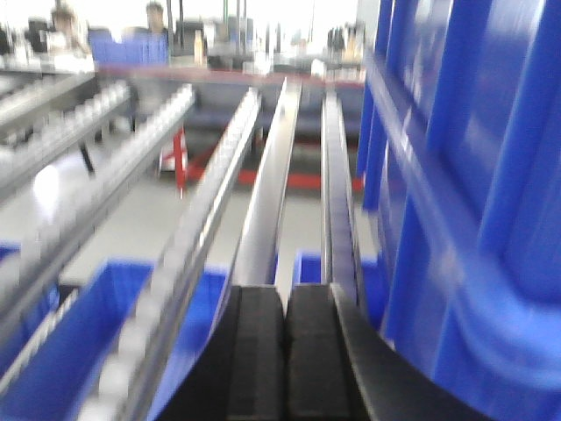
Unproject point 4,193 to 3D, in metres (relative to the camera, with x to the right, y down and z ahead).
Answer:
(-0.353, -0.003, 0.560)

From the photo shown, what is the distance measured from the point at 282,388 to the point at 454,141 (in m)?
0.205

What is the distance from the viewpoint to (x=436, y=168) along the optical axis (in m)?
0.250

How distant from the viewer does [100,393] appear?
29.9 cm

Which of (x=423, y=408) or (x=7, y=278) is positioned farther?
(x=7, y=278)

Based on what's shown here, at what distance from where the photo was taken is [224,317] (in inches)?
3.89

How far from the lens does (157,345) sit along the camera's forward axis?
13.60 inches

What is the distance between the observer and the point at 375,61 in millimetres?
472

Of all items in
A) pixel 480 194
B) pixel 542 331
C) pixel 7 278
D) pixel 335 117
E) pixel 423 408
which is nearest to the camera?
pixel 423 408

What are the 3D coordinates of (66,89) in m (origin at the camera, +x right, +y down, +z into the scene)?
(-0.449, -0.225, 0.916)

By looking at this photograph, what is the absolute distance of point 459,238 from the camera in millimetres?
192

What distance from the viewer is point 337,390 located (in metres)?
0.077

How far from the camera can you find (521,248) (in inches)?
6.61

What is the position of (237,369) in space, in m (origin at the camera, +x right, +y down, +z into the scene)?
(-0.008, 0.032, 0.080)

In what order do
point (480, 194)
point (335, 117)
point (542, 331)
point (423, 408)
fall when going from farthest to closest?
point (335, 117)
point (480, 194)
point (542, 331)
point (423, 408)

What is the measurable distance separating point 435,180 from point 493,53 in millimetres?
69

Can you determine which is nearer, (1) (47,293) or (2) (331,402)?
(2) (331,402)

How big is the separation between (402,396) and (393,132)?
27.1 cm

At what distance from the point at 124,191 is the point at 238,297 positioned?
0.540 metres

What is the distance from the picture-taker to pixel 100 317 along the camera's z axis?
3.684 ft

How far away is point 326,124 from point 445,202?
59.0 cm

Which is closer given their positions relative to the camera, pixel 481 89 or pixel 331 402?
pixel 331 402

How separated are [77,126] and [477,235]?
2.534 ft
